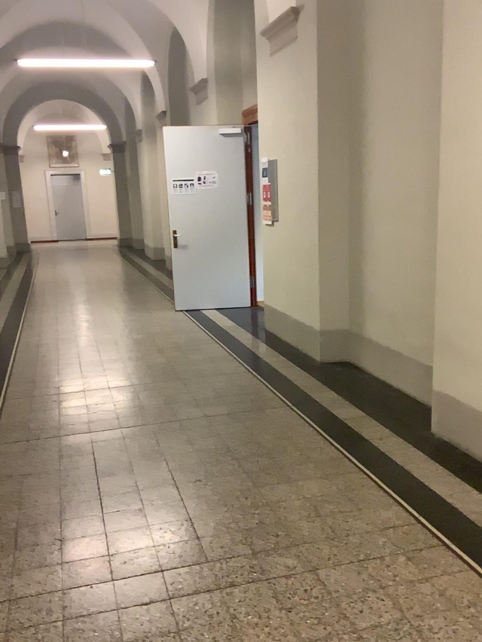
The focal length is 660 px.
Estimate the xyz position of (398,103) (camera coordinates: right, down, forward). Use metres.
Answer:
(1.11, -1.54, 4.68)

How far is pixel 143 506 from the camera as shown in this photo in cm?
328

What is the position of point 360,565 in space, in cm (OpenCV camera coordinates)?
(50, 101, 269)

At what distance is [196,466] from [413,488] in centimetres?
120

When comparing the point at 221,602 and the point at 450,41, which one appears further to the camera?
the point at 450,41

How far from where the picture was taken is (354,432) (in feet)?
13.7

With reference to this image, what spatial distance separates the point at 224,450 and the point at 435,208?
2026 mm

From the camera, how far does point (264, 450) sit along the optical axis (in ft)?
12.9

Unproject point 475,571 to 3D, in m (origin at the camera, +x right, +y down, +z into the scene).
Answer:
(0.94, 1.00, 2.60)

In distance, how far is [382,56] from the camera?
15.8 ft

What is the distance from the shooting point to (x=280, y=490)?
11.1 feet

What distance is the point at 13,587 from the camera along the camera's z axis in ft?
8.61

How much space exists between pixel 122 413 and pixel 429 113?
294 centimetres

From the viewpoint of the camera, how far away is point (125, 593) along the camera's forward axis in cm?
256

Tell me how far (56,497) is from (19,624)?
1044 mm

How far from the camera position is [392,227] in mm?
4962

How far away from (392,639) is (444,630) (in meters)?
0.20

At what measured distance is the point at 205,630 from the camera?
2.33 metres

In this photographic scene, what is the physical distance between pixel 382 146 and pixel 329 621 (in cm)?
360
